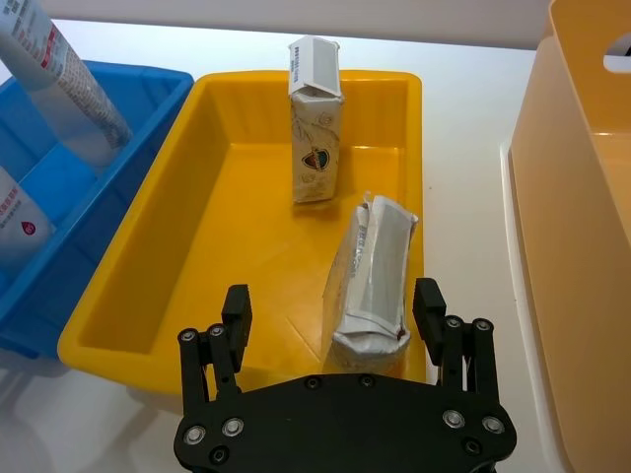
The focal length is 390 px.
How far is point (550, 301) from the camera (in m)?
0.218
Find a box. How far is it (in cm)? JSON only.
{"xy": [314, 69], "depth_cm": 23.6}
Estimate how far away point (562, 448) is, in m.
0.206
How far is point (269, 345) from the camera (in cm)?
25.3
